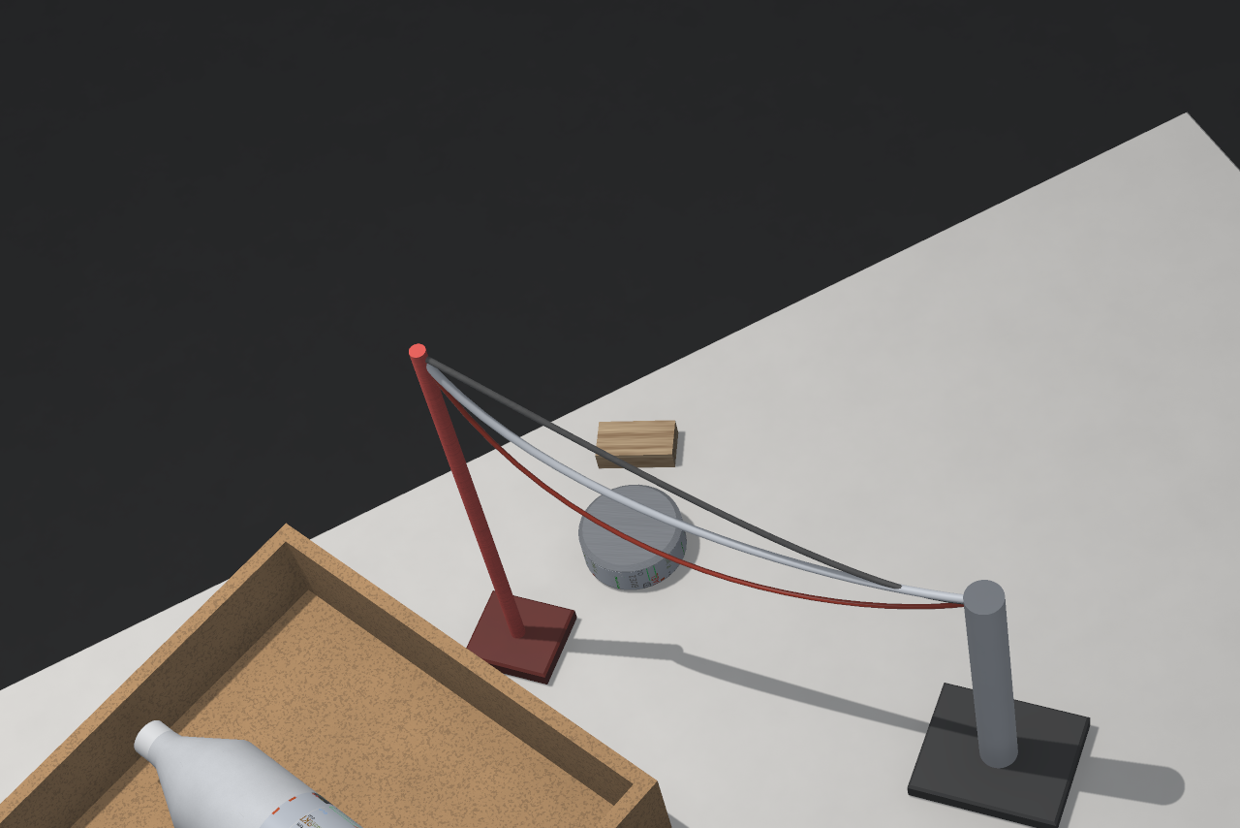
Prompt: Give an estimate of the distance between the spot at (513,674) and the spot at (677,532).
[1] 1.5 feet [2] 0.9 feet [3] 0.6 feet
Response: [3] 0.6 feet

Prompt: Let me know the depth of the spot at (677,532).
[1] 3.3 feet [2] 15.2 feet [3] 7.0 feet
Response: [3] 7.0 feet

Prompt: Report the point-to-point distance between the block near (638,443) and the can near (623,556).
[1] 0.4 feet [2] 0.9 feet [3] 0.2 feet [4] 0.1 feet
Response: [1] 0.4 feet

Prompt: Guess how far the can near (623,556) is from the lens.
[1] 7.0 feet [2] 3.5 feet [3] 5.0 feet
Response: [1] 7.0 feet

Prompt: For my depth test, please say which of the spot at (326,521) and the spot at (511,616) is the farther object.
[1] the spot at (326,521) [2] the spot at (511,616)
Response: [1] the spot at (326,521)

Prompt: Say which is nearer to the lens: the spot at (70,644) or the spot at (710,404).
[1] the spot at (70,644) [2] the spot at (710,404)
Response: [2] the spot at (710,404)

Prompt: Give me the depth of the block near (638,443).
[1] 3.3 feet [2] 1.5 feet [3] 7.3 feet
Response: [3] 7.3 feet

